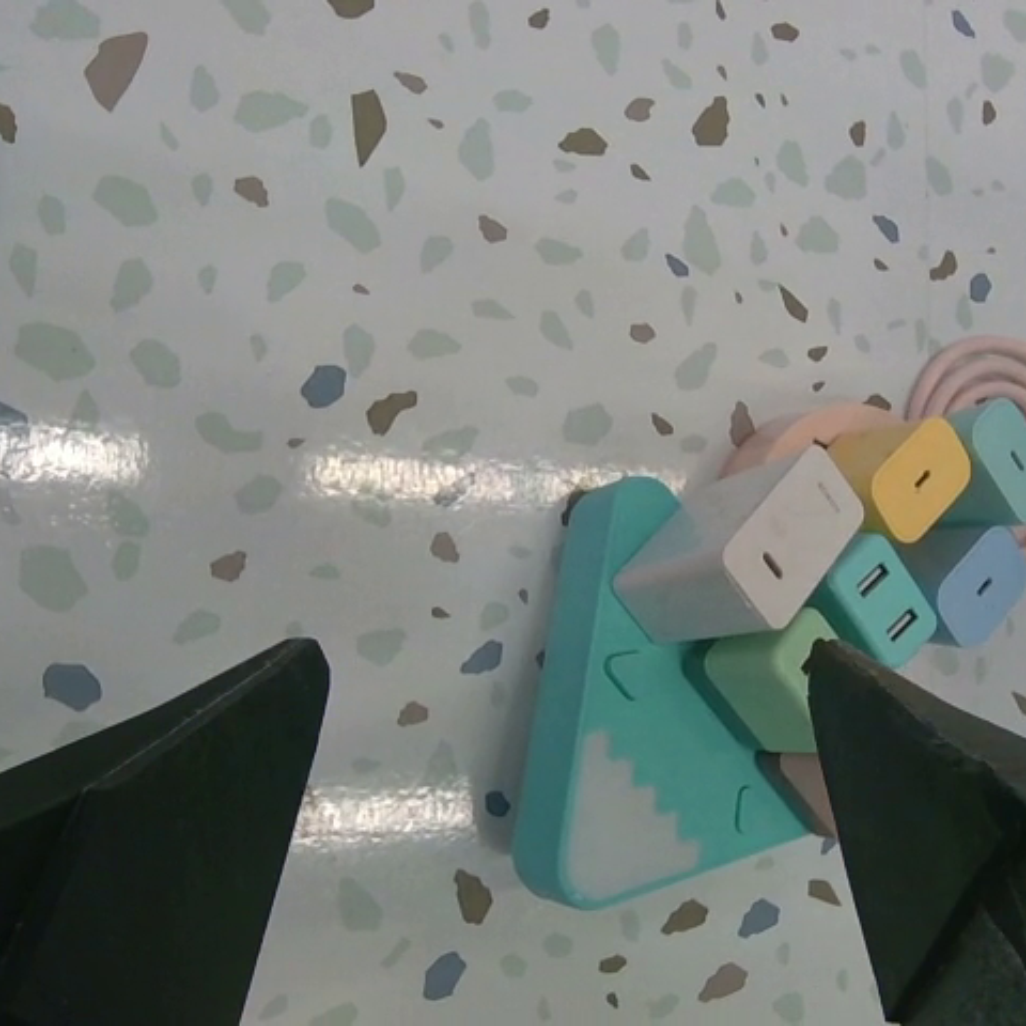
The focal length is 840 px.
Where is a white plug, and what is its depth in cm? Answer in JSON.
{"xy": [751, 543], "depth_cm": 22.1}
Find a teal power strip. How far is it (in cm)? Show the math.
Position in the image: (646, 796)
Endpoints: (558, 584), (673, 881)
Span in the image = √((673 − 558)² + (881 − 584)²) = 318 px
Physical span ≈ 9.9 cm
Distance from the camera = focal length × physical span / span in the image = 840 × 9.9 / 318 = 26.2 cm
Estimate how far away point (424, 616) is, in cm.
27.4
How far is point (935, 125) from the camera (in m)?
0.377
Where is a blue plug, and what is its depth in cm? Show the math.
Position in the image: (969, 571)
Endpoints: (951, 528), (993, 631)
Span in the image = √((993 − 951)² + (631 − 528)²) = 111 px
Physical span ≈ 3.7 cm
Distance from the camera = focal length × physical span / span in the image = 840 × 3.7 / 111 = 28.0 cm
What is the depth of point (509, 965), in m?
0.278
